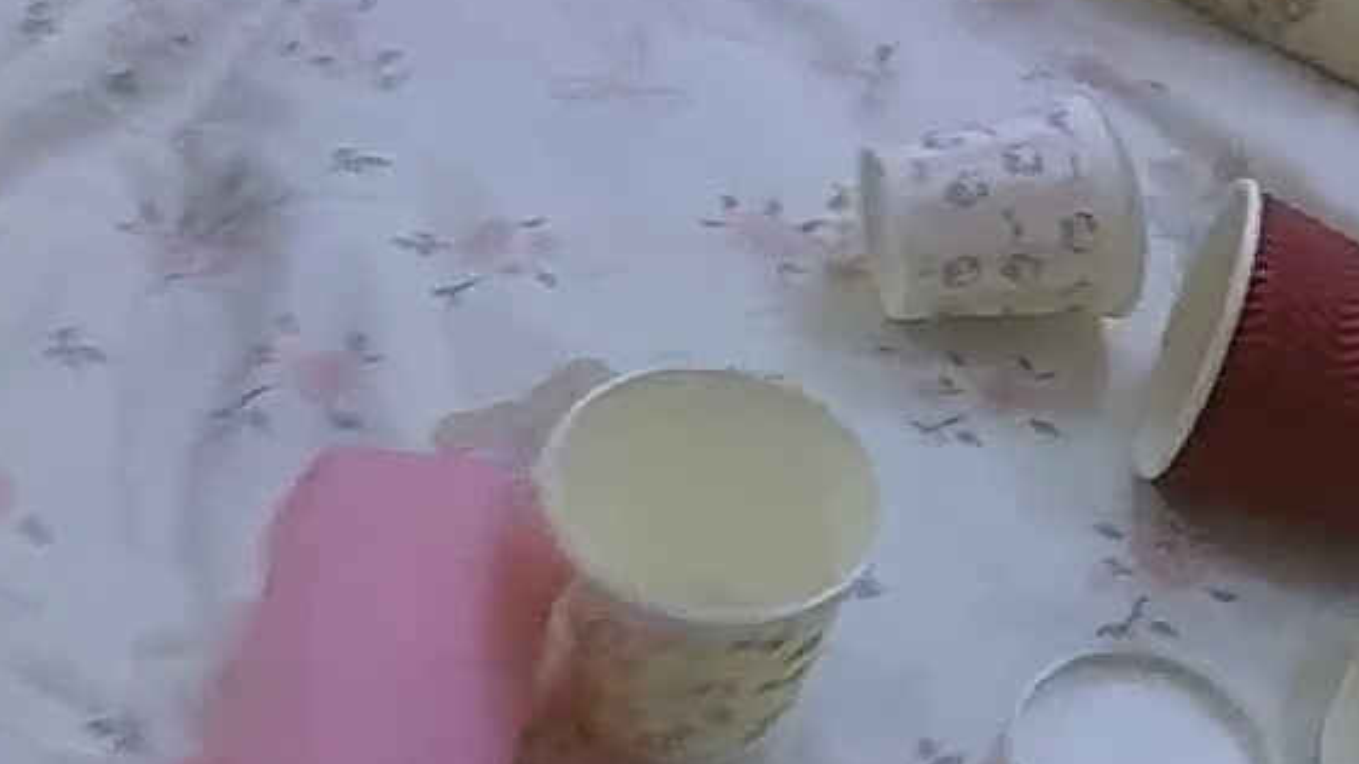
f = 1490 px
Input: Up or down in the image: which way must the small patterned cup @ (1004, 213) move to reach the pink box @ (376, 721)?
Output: Down
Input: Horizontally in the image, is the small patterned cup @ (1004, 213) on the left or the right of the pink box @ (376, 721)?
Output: Right
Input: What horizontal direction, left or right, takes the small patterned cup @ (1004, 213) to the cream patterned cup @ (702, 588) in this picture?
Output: Left
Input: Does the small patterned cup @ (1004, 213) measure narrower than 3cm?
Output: No
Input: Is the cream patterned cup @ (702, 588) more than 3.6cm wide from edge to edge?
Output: Yes
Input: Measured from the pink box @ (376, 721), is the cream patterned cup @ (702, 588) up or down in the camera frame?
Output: Up
